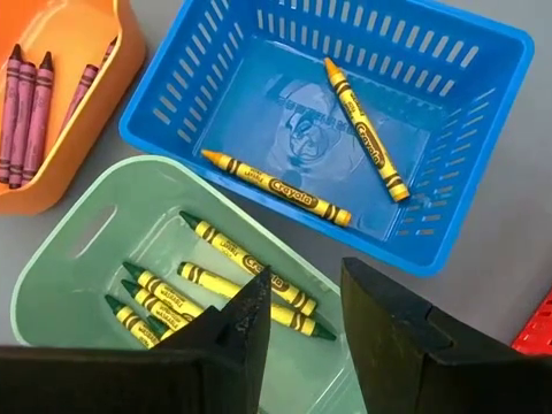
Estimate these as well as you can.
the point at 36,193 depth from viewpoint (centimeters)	19.1
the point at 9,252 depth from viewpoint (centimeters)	22.1
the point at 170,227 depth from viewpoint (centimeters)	21.1
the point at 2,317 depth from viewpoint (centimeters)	21.5
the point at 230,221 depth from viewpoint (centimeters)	19.1
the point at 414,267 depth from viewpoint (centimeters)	14.6
